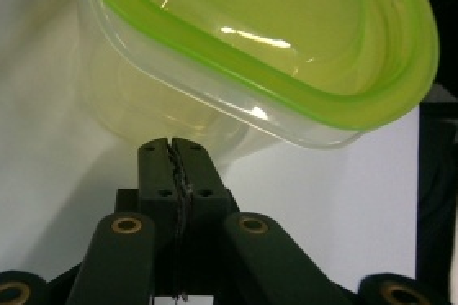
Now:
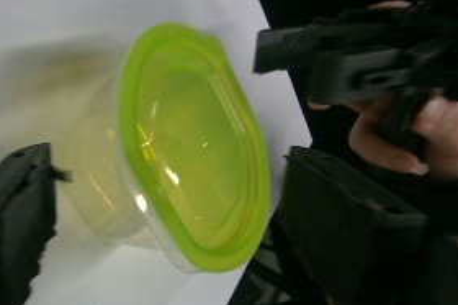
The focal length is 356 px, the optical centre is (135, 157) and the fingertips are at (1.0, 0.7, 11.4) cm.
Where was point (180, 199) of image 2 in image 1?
[266, 47]
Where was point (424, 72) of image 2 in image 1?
out of view
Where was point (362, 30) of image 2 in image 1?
out of view
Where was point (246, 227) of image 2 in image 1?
[399, 34]
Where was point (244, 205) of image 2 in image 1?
[376, 6]
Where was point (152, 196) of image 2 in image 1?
[222, 68]
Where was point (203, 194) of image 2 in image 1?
[297, 25]
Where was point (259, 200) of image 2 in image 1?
out of view
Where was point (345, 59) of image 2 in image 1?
out of view
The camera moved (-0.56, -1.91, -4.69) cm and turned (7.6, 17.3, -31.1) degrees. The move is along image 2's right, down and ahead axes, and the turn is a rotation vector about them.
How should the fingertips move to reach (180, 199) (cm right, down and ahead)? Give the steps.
In image 1: (266, 47)
Lens distortion: small
Without the rotation = (266, 47) rotated by (-7.6, -17.3, 31.1) degrees = (178, 149)
Parallax in y = 149 - 199 = -50 px
Pixels from centre = 149 - 157 = -8 px
Depth = (focal length × move down - pixels from centre × move ahead) / parallax = (356 × (-1.91) - (-8) × (-4.69)) / (-50) = (-679.96 - 37.52) / (-50) = -717.48 / (-50) = 14.3 cm
Right of the camera = (x - centre x) × depth / focal length = (180 - 135) × 14.3 / 356 = 1.8 cm
Down from the camera = (y - centre y) × depth / focal length = (199 - 157) × 14.3 / 356 = 1.7 cm
From the fingertips = (right, down, depth) - fingertips = (1.8, 1.7, 14.3) - (1.0, 0.7, 11.4) = (0.8, 1.0, 2.9) cm
Between the fingers? no
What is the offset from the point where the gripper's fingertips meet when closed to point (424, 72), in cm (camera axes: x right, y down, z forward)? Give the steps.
In image 1: out of view, so can't triangulate
Depth by eye ≈ 16.7 cm
Right of the camera = (x - centre x) × depth / focal length = (424 - 135) × 16.7 / 356 = 13.6 cm
Down from the camera = (y - centre y) × depth / focal length = (72 - 157) × 16.7 / 356 = -4.0 cm
From the fingertips = (right, down, depth) - fingertips = (13.6, -4.0, 16.7) - (1.0, 0.7, 11.4) = (12.6, -4.7, 5.3) cm
Between the fingers? no
